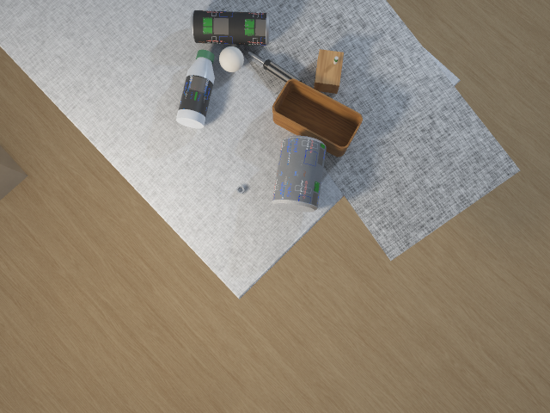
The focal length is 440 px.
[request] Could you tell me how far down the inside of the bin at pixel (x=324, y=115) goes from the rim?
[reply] 0.047 meters
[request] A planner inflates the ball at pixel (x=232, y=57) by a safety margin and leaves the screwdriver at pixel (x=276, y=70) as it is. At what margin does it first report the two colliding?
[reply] 0.009 meters
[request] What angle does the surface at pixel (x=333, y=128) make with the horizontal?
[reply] 0°
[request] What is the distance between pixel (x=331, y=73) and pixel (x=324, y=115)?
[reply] 0.071 meters
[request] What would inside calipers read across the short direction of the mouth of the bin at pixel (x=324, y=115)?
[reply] 0.062 meters
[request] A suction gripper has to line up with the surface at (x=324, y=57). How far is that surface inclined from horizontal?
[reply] 0°
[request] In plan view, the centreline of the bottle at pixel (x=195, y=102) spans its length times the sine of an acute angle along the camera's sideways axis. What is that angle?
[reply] 13°
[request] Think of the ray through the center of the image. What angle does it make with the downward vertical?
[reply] 10°
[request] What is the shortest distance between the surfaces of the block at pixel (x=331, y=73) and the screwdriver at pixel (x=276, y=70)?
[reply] 0.021 meters
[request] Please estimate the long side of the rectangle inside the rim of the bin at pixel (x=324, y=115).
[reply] 0.135 meters
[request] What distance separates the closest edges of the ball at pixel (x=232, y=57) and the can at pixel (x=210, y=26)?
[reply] 0.008 meters
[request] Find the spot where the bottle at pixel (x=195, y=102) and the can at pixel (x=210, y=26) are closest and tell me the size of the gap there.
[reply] 0.020 meters
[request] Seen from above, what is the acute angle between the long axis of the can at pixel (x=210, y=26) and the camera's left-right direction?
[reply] 3°
